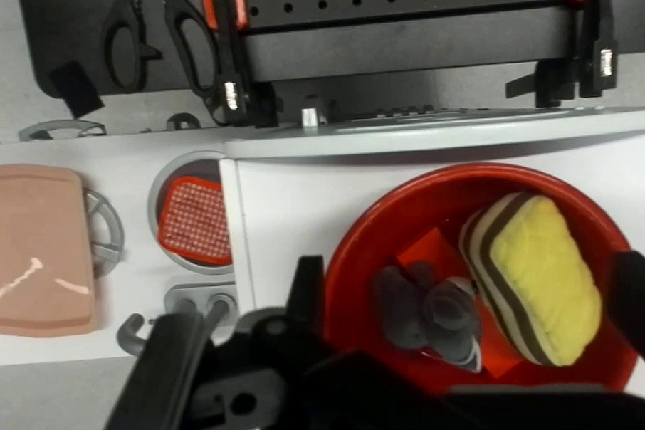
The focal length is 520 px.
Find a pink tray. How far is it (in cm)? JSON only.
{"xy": [30, 247], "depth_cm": 66.9}
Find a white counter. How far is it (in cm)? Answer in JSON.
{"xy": [275, 212], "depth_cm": 29.7}
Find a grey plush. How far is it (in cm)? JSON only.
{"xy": [436, 311], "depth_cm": 25.2}
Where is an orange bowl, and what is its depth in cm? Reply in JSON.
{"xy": [481, 171], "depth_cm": 24.1}
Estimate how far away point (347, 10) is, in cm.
38.7
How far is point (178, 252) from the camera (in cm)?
68.9
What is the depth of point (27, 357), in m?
0.718
